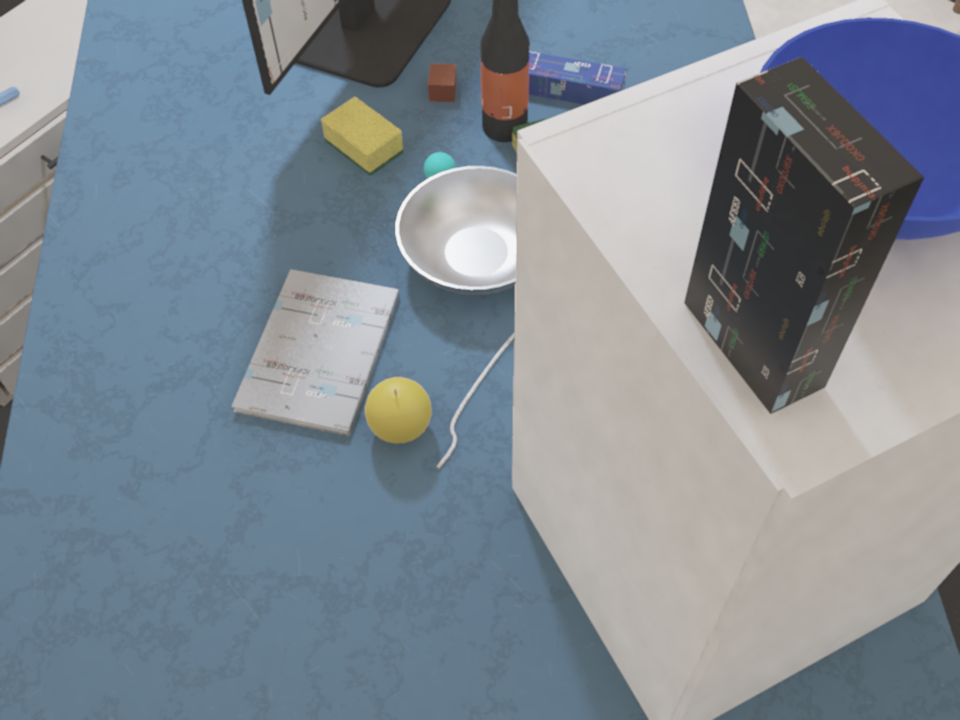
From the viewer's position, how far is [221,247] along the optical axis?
1.318m

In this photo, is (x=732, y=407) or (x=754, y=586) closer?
(x=732, y=407)

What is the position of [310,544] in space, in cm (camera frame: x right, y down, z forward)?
(-17.3, 18.8, 110.0)

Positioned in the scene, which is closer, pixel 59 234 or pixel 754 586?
pixel 754 586

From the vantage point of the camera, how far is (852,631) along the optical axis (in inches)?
38.99

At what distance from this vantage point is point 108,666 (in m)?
1.034

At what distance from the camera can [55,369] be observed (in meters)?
1.224

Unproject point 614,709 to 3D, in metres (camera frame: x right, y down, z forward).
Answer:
(0.125, 0.325, 1.004)

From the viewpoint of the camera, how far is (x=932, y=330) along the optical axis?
2.037 ft

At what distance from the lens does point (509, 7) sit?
1.248 metres

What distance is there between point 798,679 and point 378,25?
40.35 inches

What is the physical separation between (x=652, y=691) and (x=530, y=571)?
0.603 feet

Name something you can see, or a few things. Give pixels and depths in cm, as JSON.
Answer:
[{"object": "bowl", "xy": [462, 230], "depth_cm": 132.1}, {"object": "box", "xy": [794, 230], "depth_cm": 49.7}]

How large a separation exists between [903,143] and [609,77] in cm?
76.3

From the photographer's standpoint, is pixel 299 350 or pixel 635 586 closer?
pixel 635 586

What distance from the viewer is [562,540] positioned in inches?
40.43

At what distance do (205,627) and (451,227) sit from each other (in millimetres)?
553

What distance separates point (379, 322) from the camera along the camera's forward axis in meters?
1.237
